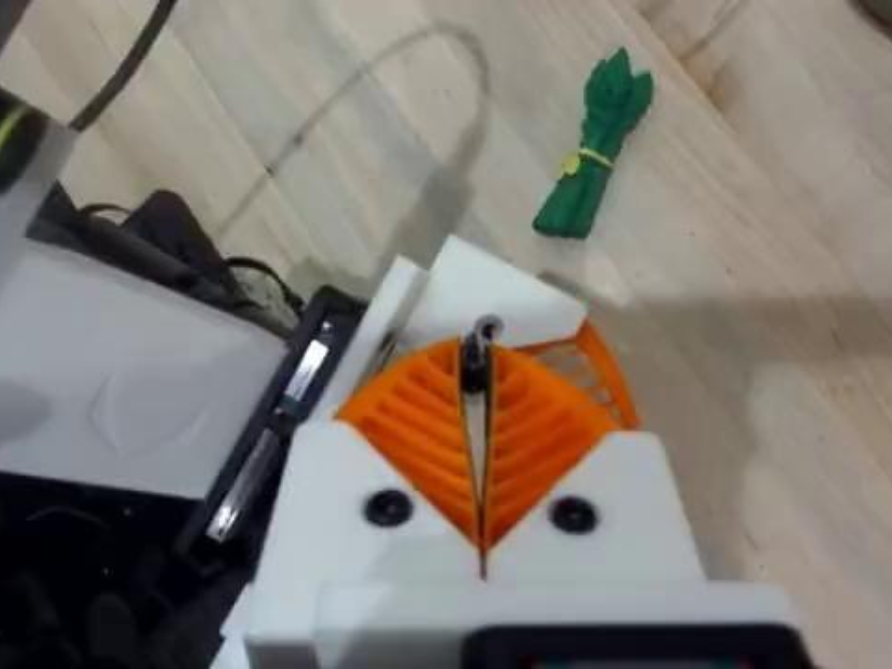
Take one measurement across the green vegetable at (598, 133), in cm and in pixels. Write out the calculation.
True size: about 9.6 cm
Edges: (550, 236), (631, 66)
Size in pixels = sqrt((631 - 550)^2 + (236 - 66)^2) = 188 px
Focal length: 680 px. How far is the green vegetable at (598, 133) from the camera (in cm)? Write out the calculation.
Distance = focal length * true size / size in pixels = 680 * 9.6 / 188 = 34.7 cm
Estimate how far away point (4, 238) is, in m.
0.15
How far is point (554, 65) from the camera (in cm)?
38.4
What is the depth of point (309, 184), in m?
0.42
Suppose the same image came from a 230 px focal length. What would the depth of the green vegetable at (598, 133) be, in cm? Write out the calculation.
Distance = focal length * true size / size in pixels = 230 * 9.6 / 188 = 11.7 cm
